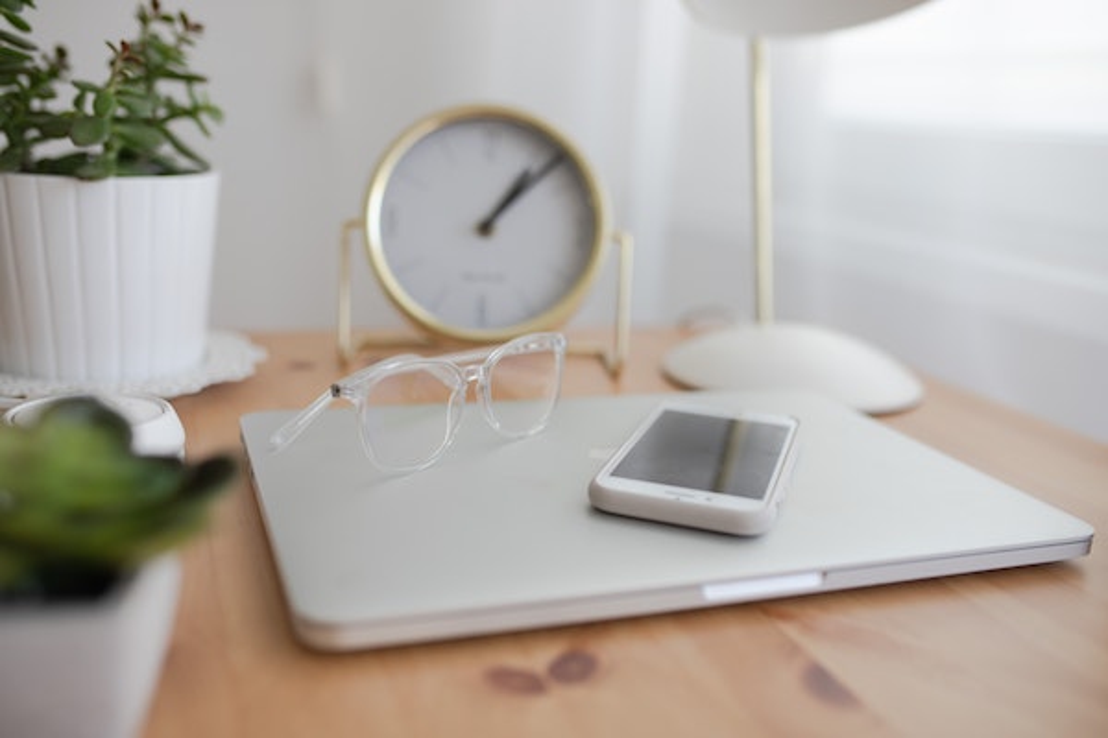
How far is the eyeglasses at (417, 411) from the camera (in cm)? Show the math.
Edge pixels: (271, 436), (561, 389)
True size parallel to the image plane ≈ 18.9 cm
Size in the image = √((561 − 271)² + (436 − 389)²) = 294 px
Focal length ≈ 1020 px
Depth = focal length × true size ÷ size in the image = 1020 × 18.9 ÷ 294 = 65.6 cm
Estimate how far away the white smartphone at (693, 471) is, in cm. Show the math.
Edge pixels: (590, 481), (778, 513)
True size parallel to the image plane ≈ 10.6 cm
Size in the image = √((778 − 590)² + (513 − 481)²) = 191 px
Depth = focal length × true size ÷ size in the image = 1020 × 10.6 ÷ 191 = 56.6 cm
